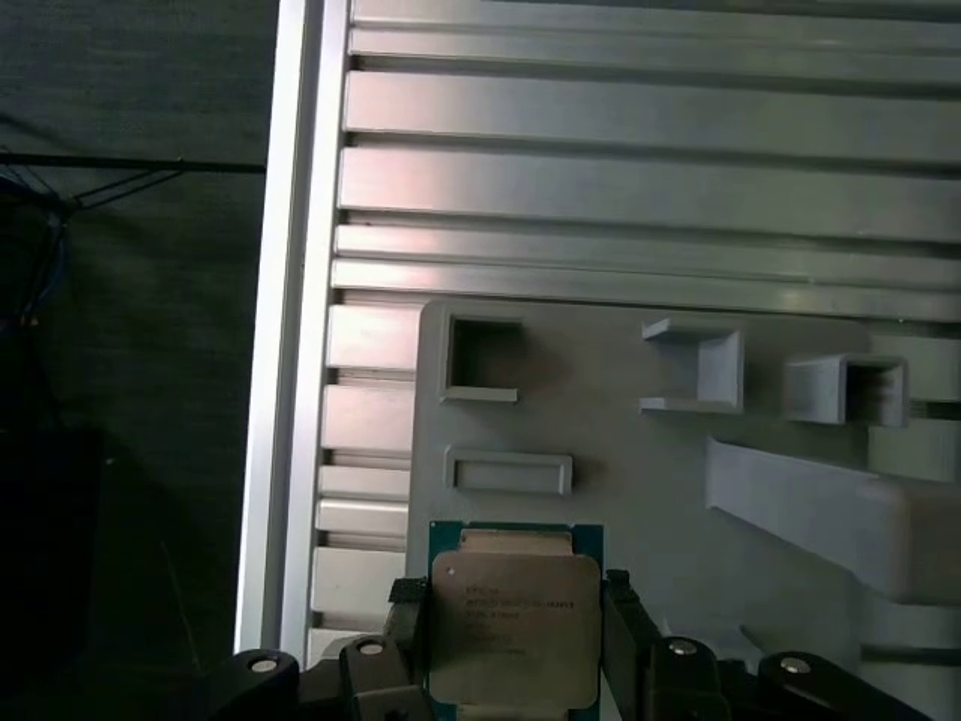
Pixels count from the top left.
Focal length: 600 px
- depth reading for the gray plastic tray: 285mm
